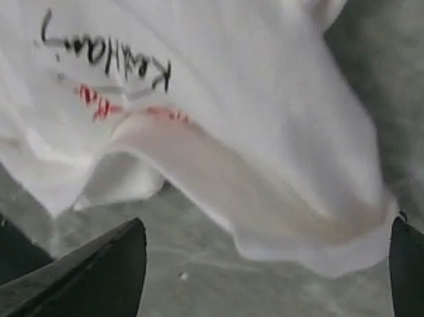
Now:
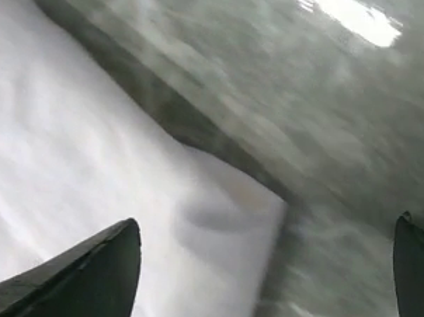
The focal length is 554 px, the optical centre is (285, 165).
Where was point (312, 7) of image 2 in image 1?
out of view
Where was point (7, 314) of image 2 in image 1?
on the gripper
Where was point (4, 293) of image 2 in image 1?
on the gripper
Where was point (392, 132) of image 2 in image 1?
out of view
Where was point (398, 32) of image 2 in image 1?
out of view
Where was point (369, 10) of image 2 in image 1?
out of view
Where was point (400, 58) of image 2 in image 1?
out of view
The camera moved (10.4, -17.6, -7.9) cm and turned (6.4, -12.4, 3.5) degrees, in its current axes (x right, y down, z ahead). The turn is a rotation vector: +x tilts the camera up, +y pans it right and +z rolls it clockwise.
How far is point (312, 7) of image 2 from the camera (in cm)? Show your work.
Match in image 1: out of view, so can't triangulate
Depth: about 13.6 cm
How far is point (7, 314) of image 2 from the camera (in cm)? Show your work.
Match in image 1: it moves with the camera, so can't triangulate
Depth: about 8.4 cm
